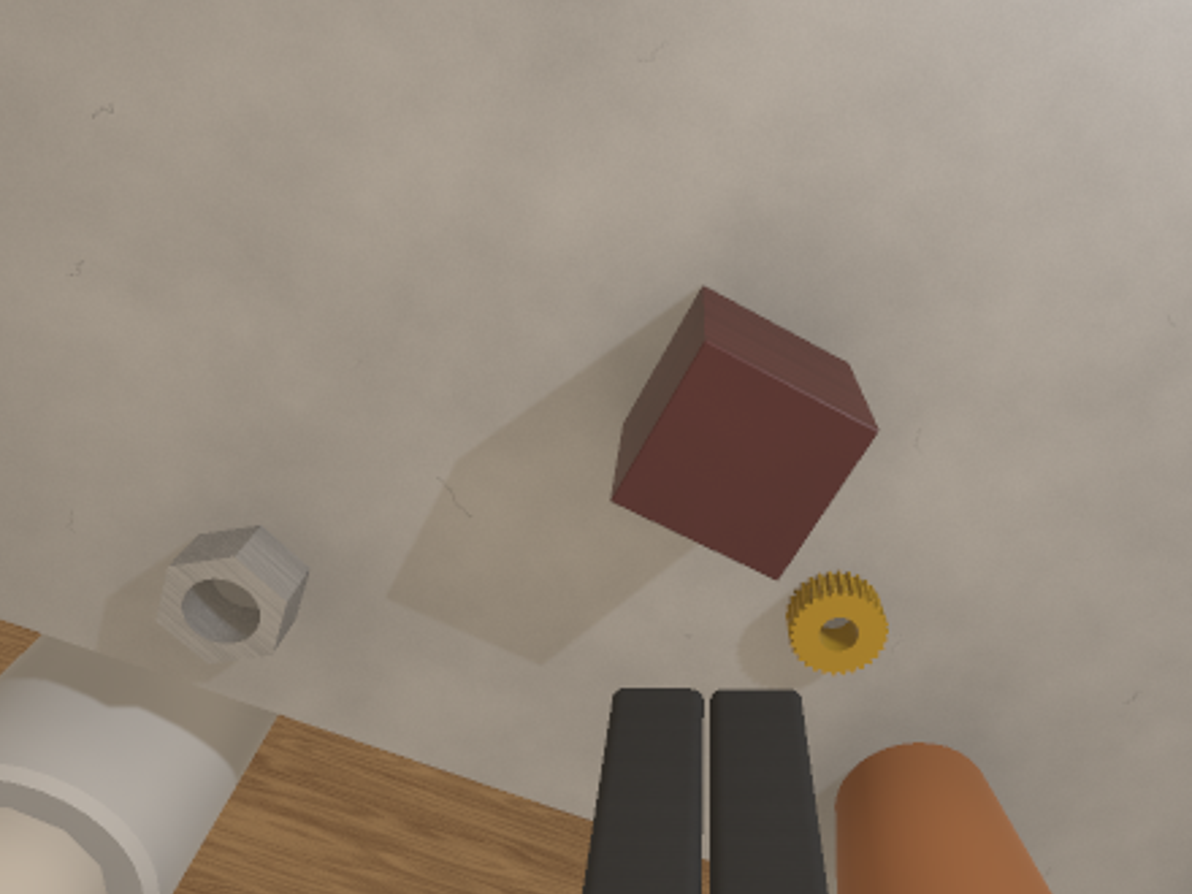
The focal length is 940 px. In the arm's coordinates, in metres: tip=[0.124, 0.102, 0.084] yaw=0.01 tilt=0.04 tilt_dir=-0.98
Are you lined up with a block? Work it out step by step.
Block: at (740, 434)
Going straight down, the gripper lands at: (700, 409)
Offset right in the picture ≈ 0.010 m
Offset up in the picture ≈ -0.006 m
Picture right, in the arm's axes = (cos(yaw), sin(yaw)) = (cos(0.01), sin(0.01)) = (1.000, 0.010)
Picture up, in the arm's axes = (-sin(yaw), cos(yaw)) = (-0.010, 1.000)
Move = offset right * picture right + offset up * picture up = 0.010 * (1.000, 0.010) + (-0.006) * (-0.010, 1.000) = (0.010, -0.006) m
Target = tip + move = (0.124, 0.102) + (0.010, -0.006) = (0.134, 0.096) m
Length of the move = sqrt(0.010^2 + (-0.006)^2) = 0.012 m
Lined up (within 0.02 m)? 0.012 < 0.02, so yes
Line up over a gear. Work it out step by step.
Gear: at (846, 637)
Going straight down, the gripper lands at: (700, 409)
Offset right in the picture ≈ 0.044 m
Offset up in the picture ≈ -0.089 m
Picture right, in the arm's axes = (cos(yaw), sin(yaw)) = (cos(0.01), sin(0.01)) = (1.000, 0.010)
Picture up, in the arm's axes = (-sin(yaw), cos(yaw)) = (-0.010, 1.000)
Move = offset right * picture right + offset up * picture up = 0.044 * (1.000, 0.010) + (-0.089) * (-0.010, 1.000) = (0.045, -0.089) m
Target = tip + move = (0.124, 0.102) + (0.045, -0.089) = (0.169, 0.013) m
Length of the move = sqrt(0.045^2 + (-0.089)^2) = 0.100 m
Lined up already (within 0.02 m)? 0.100 >= 0.02, so no
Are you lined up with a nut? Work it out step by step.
Nut: at (220, 616)
Going straight down, the gripper lands at: (700, 409)
Offset right in the picture ≈ -0.136 m
Offset up in the picture ≈ -0.081 m
Picture right, in the arm's axes = (cos(yaw), sin(yaw)) = (cos(0.01), sin(0.01)) = (1.000, 0.010)
Picture up, in the arm's axes = (-sin(yaw), cos(yaw)) = (-0.010, 1.000)
Move = offset right * picture right + offset up * picture up = -0.136 * (1.000, 0.010) + (-0.081) * (-0.010, 1.000) = (-0.135, -0.082) m
Target = tip + move = (0.124, 0.102) + (-0.135, -0.082) = (-0.011, 0.020) m
Length of the move = sqrt((-0.135)^2 + (-0.082)^2) = 0.158 m
Lined up (within 0.02 m)? 0.158 >= 0.02, so no
